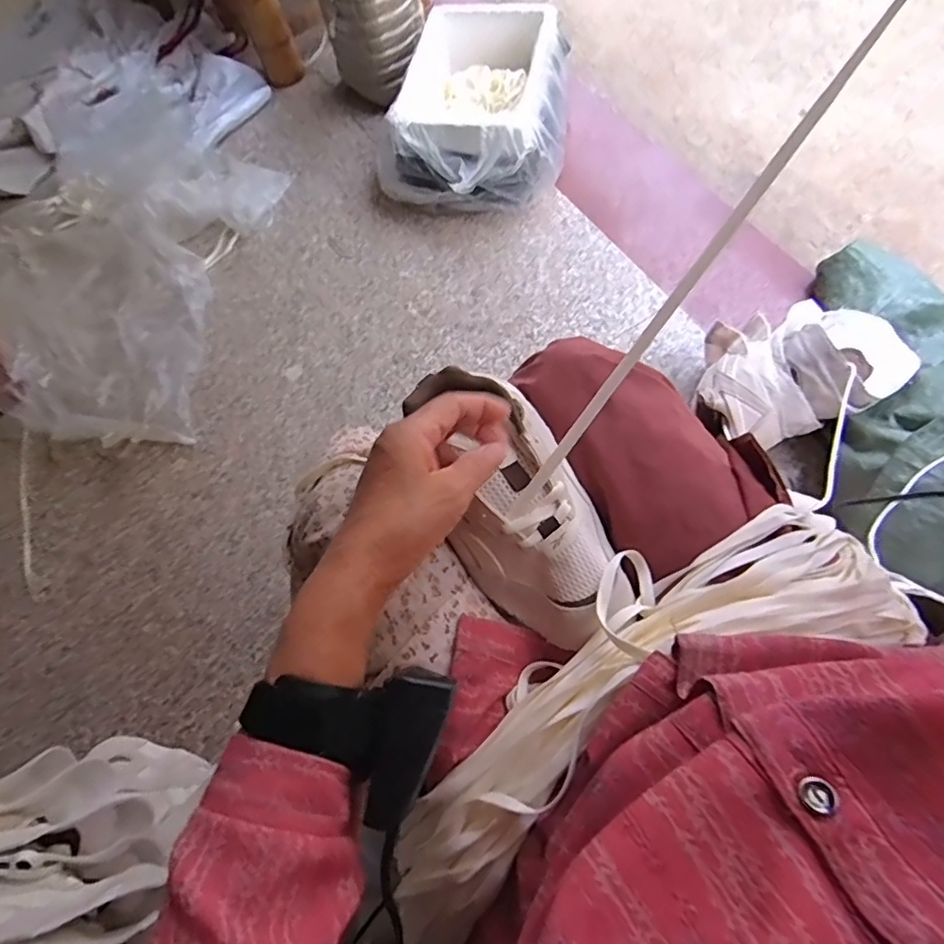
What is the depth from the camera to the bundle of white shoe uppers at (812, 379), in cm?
82.1
